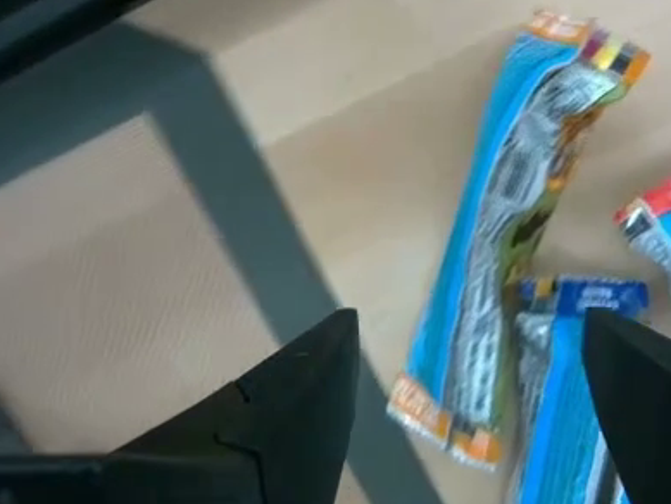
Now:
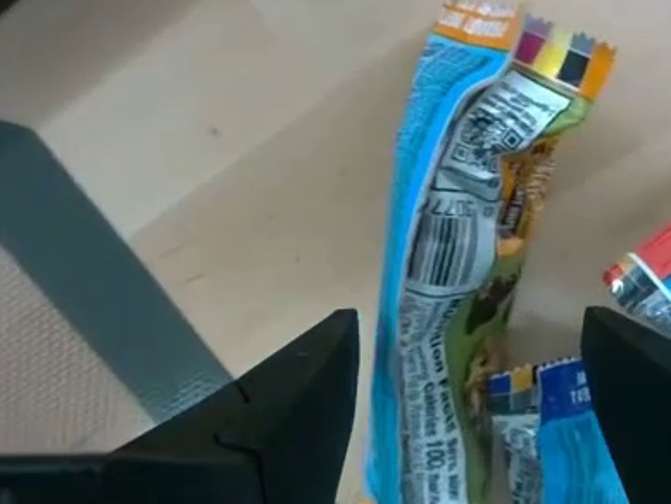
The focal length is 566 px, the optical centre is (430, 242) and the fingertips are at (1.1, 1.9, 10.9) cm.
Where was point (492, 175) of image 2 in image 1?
[556, 127]
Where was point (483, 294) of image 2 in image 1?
[527, 220]
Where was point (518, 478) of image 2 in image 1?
[527, 367]
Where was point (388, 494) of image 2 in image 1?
[436, 359]
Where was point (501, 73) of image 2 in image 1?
[572, 60]
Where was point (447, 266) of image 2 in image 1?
[515, 186]
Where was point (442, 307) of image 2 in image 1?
[505, 215]
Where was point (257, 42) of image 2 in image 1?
[391, 18]
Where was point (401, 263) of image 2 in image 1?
[484, 179]
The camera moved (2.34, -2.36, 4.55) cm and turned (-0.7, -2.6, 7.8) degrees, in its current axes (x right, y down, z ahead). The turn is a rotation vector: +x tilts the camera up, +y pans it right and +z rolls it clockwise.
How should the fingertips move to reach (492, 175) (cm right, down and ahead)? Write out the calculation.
Match in image 1: (556, 127)
Lens distortion: small
Without the rotation = (556, 127) rotated by (0.7, 2.6, -7.8) degrees = (566, 101)
Shift in x = 566 - 492 = 74 px
Pixels from centre = 566 - 430 = 136 px
Depth = (focal length * move right - pixels from centre * move ahead) / shift = (566 * 2.34 - 136 * 4.55) / 74 = (1324.44 - 618.8) / 74 = 705.64 / 74 = 9.5 cm
Right of the camera = (x - centre x) * depth / focal length = (492 - 430) * 9.5 / 566 = 1.0 cm
Down from the camera = (y - centre y) * depth / focal length = (175 - 242) * 9.5 / 566 = -1.1 cm
Offset = (right, down, depth) - fingertips = (1.0, -1.1, 9.5) - (1.1, 1.9, 10.9) = (-0.1, -3.0, -1.4) cm
Between the fingers? no
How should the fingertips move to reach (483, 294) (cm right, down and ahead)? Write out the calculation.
Match in image 1: (527, 220)
Lens distortion: small
Without the rotation = (527, 220) rotated by (0.7, 2.6, -7.8) degrees = (549, 198)
Shift in y = 198 - 294 = -96 px
Pixels from centre = 198 - 242 = -44 px
Depth = (focal length * move down - pixels from centre * move ahead) / shift = (566 * (-2.36) - (-44) * 4.55) / (-96) = (-1335.76 - (-200.2)) / (-96) = -1135.56 / (-96) = 11.8 cm
Right of the camera = (x - centre x) * depth / focal length = (483 - 430) * 11.8 / 566 = 1.1 cm
Down from the camera = (y - centre y) * depth / focal length = (294 - 242) * 11.8 / 566 = 1.1 cm
Offset = (right, down, depth) - fingertips = (1.1, 1.1, 11.8) - (1.1, 1.9, 10.9) = (0.0, -0.8, 0.9) cm
Between the fingers? maybe
